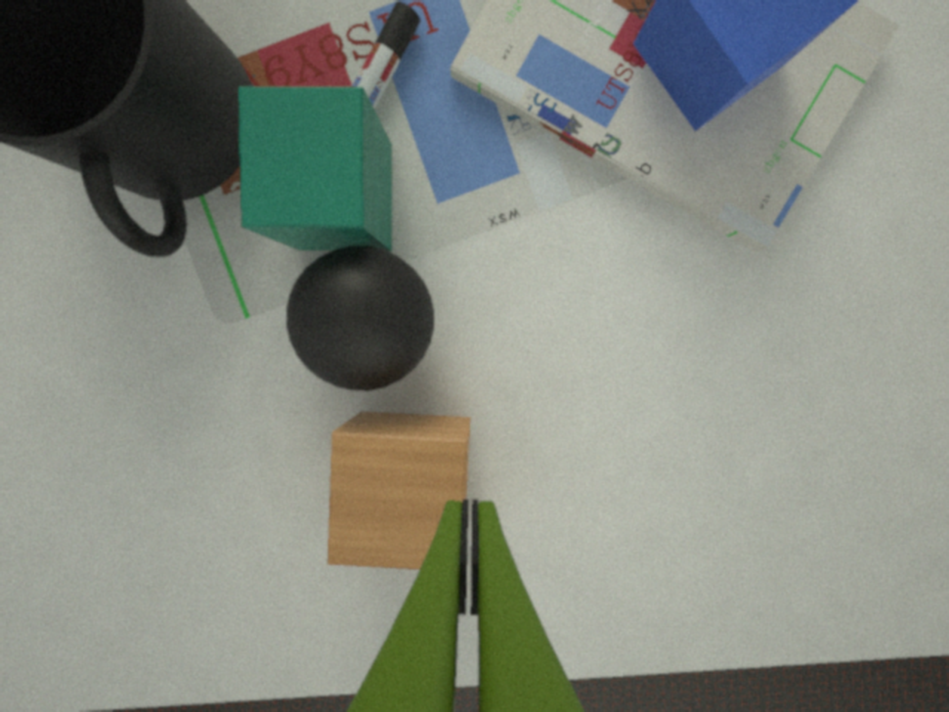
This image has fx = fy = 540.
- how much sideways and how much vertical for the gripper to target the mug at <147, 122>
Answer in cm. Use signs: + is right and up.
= -12.5, +10.9
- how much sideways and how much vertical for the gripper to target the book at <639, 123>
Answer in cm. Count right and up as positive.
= +8.2, +12.0
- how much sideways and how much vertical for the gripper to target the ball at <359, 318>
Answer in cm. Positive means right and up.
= -4.5, +3.5
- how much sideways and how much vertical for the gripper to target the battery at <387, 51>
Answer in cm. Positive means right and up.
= -4.1, +15.4
